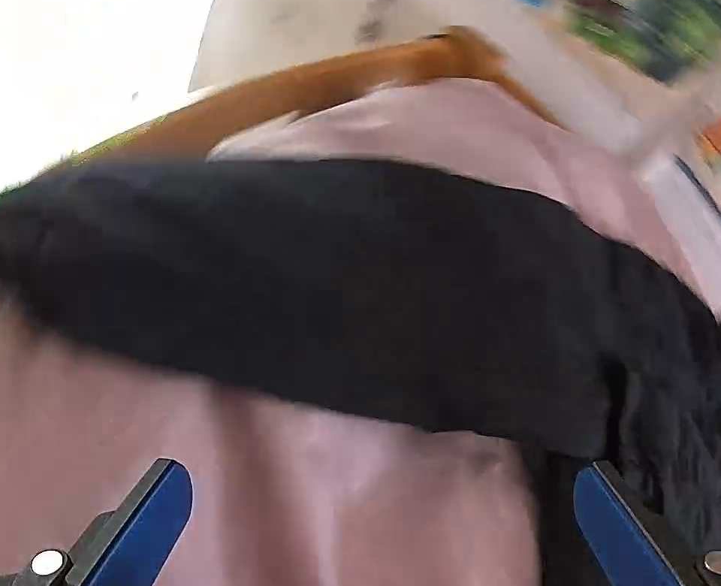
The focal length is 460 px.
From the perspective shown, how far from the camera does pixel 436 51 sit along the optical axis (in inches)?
24.53

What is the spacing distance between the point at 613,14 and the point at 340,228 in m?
0.619

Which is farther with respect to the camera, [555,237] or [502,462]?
[555,237]

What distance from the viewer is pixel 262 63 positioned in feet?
3.212

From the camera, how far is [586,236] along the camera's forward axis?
41.1 cm

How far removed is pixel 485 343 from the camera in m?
0.285

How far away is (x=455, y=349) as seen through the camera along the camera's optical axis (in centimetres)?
26.8

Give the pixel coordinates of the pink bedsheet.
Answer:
(278,560)

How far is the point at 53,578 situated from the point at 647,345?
0.515m

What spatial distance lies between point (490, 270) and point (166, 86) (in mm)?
1239

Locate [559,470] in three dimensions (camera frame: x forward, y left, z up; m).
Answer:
(0.283, -0.138, -0.122)

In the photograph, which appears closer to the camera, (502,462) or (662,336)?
(502,462)

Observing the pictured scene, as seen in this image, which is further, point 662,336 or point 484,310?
point 662,336

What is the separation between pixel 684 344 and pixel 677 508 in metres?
0.215

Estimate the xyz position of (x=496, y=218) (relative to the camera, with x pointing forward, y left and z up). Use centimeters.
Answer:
(33.2, -10.1, 5.7)

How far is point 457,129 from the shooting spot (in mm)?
402

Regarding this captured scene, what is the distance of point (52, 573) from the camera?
53 mm

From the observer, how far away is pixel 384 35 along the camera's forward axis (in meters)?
0.781
